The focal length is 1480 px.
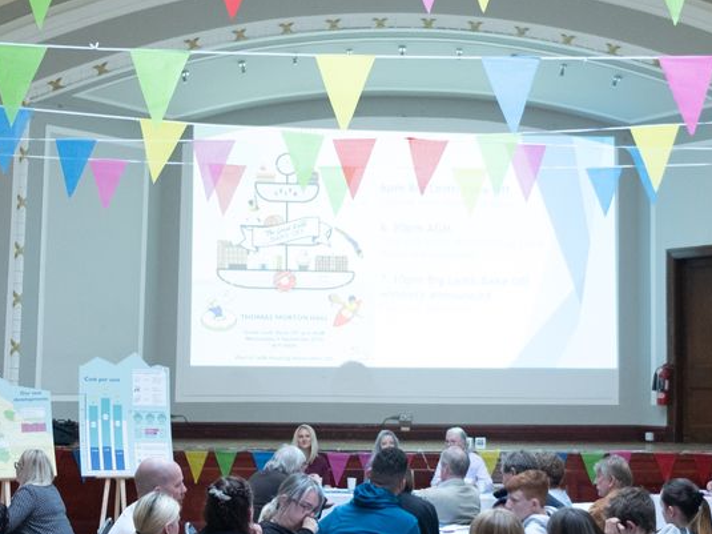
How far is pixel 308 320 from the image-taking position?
14.5m

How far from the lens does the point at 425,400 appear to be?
48.4ft

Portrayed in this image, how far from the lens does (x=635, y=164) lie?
585 inches

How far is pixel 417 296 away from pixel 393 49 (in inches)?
96.2

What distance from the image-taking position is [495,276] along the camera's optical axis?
47.6 feet

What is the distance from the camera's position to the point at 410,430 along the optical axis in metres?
14.6

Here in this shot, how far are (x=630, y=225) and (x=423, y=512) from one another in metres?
8.93

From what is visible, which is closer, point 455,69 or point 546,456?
point 546,456

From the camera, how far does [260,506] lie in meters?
8.46

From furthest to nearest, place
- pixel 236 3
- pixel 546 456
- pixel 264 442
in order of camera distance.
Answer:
pixel 264 442 > pixel 546 456 > pixel 236 3

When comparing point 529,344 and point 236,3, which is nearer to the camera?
point 236,3

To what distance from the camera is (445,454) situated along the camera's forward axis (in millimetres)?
8589

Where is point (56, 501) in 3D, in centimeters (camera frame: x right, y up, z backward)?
(-167, -131, -857)

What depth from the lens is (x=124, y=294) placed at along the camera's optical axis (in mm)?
13882

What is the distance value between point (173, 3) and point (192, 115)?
2.56m

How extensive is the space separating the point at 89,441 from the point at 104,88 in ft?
12.8

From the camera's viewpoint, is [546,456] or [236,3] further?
[546,456]

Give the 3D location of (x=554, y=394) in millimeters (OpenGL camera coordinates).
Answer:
(1974, -1264, -14692)

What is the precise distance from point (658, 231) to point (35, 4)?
399 inches

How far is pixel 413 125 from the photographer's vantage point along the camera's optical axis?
15447 mm

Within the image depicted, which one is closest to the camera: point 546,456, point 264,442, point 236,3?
point 236,3

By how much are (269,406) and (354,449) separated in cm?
185

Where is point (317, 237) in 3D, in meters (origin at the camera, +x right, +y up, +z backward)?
(-0.37, 0.29, -14.42)
